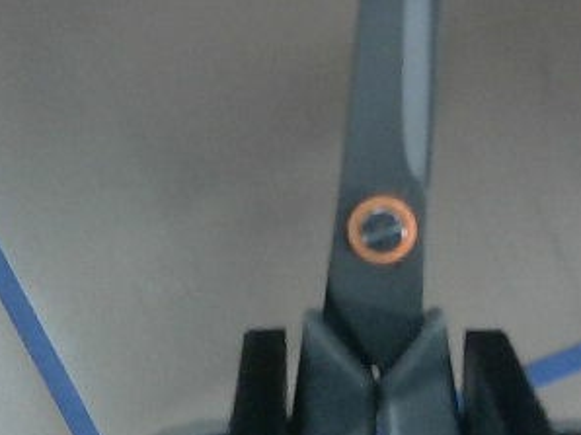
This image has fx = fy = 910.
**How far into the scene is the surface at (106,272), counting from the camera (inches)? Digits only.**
13.2

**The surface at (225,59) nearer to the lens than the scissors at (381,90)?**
no

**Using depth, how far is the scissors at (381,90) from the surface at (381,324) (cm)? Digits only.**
3.7

